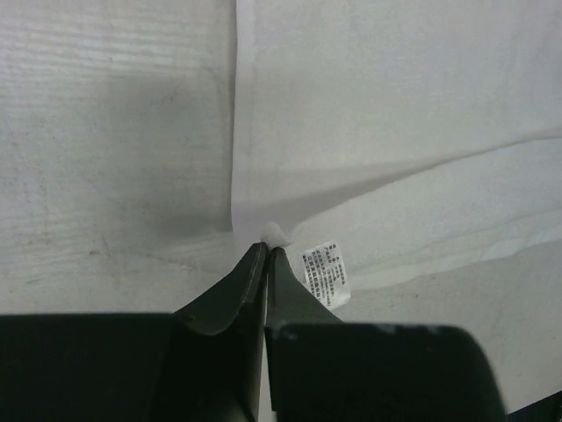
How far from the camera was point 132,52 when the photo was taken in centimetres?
15.5

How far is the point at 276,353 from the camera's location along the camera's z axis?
3.1 cm

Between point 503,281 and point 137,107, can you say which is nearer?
point 137,107

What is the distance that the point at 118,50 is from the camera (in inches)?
6.03

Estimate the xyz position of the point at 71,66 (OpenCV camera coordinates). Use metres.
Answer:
(-0.090, -0.065, 0.149)

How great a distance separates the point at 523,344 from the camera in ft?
1.184

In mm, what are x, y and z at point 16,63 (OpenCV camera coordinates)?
(-109, -63, 142)

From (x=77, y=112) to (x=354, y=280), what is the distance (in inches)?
7.59

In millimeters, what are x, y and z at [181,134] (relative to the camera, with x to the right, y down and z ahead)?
(-49, -40, 173)

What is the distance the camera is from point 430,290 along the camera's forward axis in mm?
280

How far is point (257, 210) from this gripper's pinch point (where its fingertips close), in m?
0.056

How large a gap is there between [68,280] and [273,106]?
13.9 cm

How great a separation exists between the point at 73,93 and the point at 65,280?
91mm

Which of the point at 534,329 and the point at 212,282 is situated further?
the point at 534,329

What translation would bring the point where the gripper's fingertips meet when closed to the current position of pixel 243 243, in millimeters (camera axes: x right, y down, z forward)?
(-16, 0, 55)

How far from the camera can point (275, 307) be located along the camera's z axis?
0.082 meters

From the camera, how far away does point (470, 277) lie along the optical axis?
0.963 feet

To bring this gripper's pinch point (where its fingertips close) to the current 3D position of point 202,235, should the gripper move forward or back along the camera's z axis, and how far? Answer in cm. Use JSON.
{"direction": "forward", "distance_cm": 4.4}

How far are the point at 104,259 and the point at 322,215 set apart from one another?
0.127m

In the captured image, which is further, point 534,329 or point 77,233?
point 534,329

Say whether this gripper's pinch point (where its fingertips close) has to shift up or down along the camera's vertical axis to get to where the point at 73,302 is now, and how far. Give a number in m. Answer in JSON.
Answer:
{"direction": "down", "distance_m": 0.029}

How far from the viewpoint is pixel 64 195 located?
162 millimetres

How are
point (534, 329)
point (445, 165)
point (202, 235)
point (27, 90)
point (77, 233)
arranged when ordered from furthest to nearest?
point (534, 329) → point (445, 165) → point (202, 235) → point (77, 233) → point (27, 90)

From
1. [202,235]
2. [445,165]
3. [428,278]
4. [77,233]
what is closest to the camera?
[77,233]

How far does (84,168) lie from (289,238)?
0.382 ft

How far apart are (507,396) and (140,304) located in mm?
414

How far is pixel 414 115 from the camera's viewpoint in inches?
8.67
